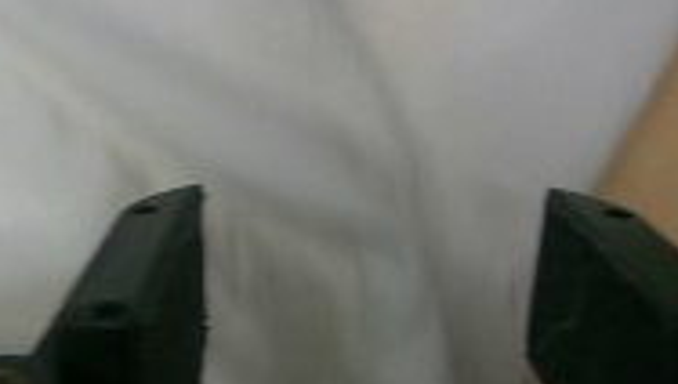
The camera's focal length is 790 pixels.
Question: distance from camera to the spot at (375, 52)?
A: 7.7cm
B: 1.8cm
C: 15.9cm
D: 3.7cm
Answer: C

Question: distance from camera to the spot at (676, 255)?
A: 4.2cm
B: 16.8cm
C: 8.4cm
Answer: C

Question: distance from camera to the spot at (672, 302)?
A: 12.5cm
B: 7.5cm
C: 4.5cm
Answer: B

Question: distance from camera to the spot at (106, 309)?
A: 11.3cm
B: 4.6cm
C: 7.2cm
Answer: C

Question: distance from camera to the spot at (277, 38)?
A: 15.6cm
B: 28.7cm
Answer: A

Question: distance from camera to the spot at (88, 139)?
A: 64.3cm
B: 31.5cm
C: 15.4cm
D: 7.6cm
Answer: C

